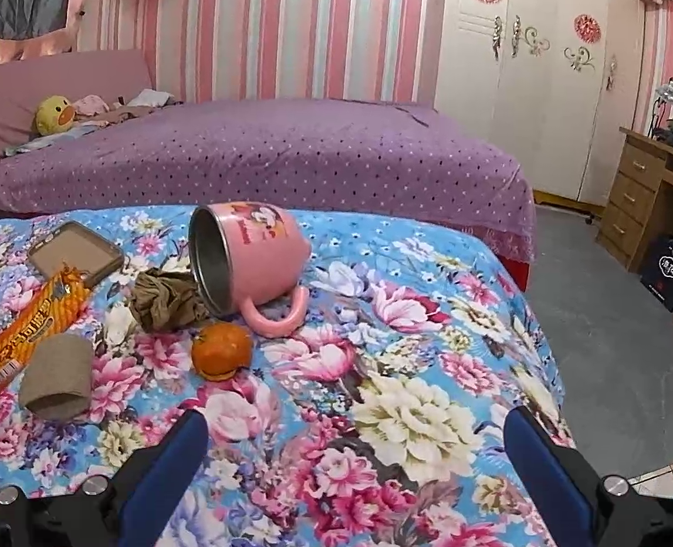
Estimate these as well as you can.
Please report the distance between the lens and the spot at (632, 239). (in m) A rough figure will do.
About 1.5 m.
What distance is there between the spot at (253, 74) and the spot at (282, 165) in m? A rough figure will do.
About 2.1 m.
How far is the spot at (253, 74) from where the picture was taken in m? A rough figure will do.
About 2.5 m.
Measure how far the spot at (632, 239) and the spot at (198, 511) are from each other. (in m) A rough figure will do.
About 2.2 m.
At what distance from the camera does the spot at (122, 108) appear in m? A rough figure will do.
About 1.9 m.
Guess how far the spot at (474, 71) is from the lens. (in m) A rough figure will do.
About 1.9 m.
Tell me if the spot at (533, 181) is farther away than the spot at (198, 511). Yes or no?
Yes.
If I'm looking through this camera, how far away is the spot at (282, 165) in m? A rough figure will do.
About 0.9 m.
